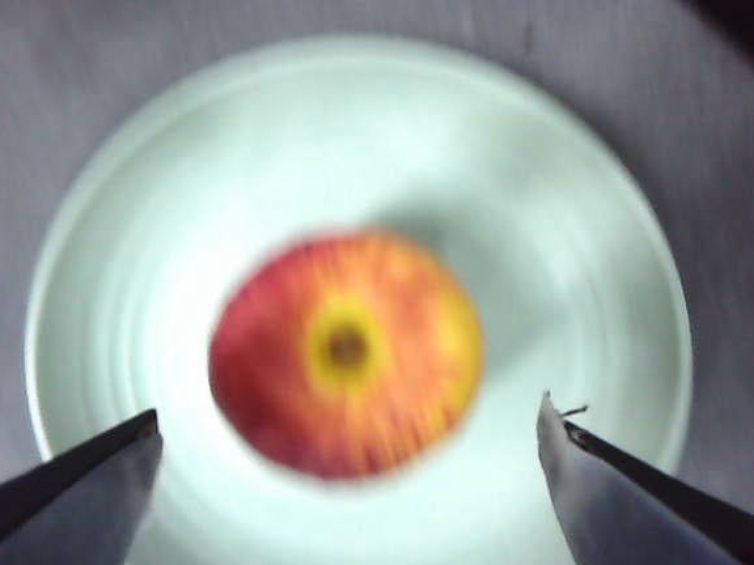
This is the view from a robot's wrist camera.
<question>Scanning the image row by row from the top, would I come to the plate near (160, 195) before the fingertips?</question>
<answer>Yep.</answer>
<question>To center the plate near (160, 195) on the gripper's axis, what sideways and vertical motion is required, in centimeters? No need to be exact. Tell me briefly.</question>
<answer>Move 6 cm left and 4 cm up.</answer>
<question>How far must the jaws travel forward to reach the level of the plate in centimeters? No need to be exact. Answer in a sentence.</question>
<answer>The gripper's remaining advance to be level with the plate is 8 cm.</answer>
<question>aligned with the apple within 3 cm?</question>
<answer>yep</answer>
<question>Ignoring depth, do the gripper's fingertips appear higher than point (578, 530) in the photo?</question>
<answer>Yep.</answer>
